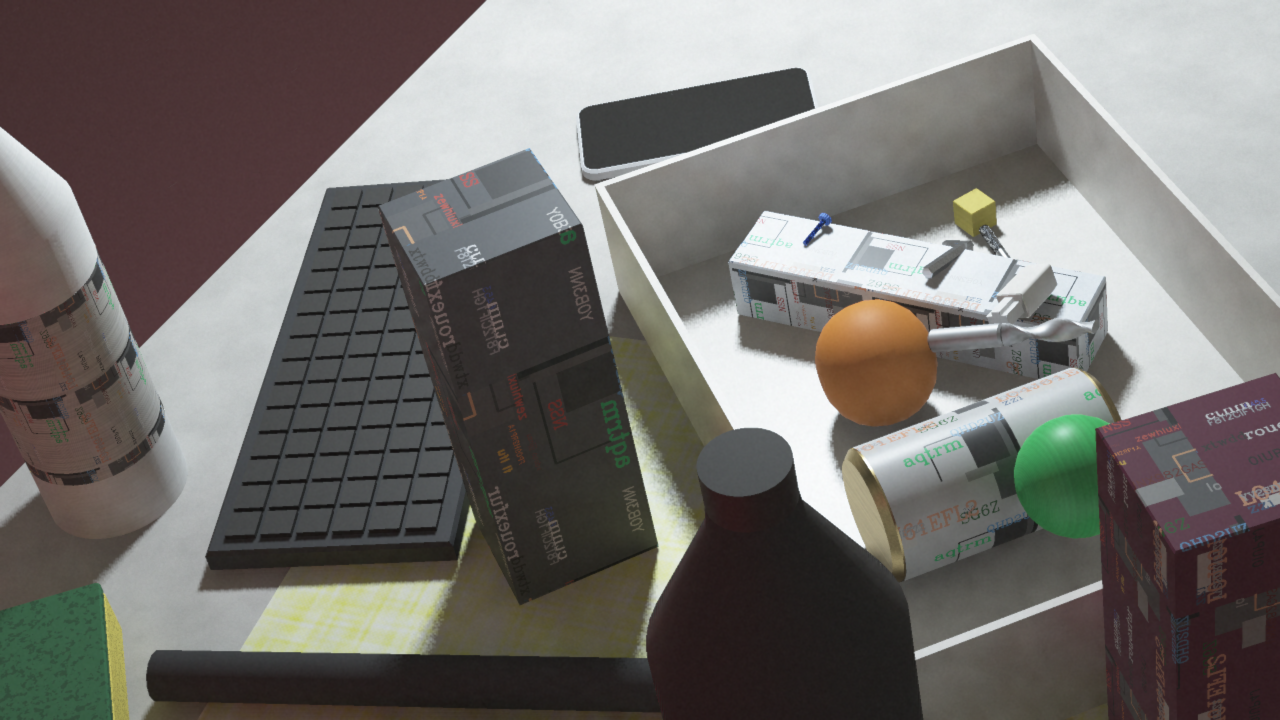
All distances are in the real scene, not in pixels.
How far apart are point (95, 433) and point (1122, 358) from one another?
1.711 ft

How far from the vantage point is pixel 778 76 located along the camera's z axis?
1364mm

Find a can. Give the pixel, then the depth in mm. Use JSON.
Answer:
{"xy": [958, 475], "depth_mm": 1012}

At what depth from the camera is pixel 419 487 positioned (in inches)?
44.60

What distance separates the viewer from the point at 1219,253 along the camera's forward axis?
1.085 m

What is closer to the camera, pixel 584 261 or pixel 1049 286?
pixel 584 261

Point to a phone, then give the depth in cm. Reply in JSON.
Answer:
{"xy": [685, 120], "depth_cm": 134.6}

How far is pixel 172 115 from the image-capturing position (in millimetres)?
2780

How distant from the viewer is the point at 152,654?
106.6cm

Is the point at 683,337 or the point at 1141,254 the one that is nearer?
the point at 683,337

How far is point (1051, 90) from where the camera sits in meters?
1.229

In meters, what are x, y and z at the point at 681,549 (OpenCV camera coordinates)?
(0.020, 0.093, 1.094)

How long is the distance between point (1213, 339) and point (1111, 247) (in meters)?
0.096

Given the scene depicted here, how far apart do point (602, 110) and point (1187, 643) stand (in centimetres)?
65.6

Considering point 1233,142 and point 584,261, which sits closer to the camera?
point 584,261

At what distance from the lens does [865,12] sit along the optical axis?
1.414 meters

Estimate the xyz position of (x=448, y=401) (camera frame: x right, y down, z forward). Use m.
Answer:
(-0.088, 0.019, 1.031)

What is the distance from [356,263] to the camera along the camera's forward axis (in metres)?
1.280

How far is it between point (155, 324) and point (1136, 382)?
1.562 metres
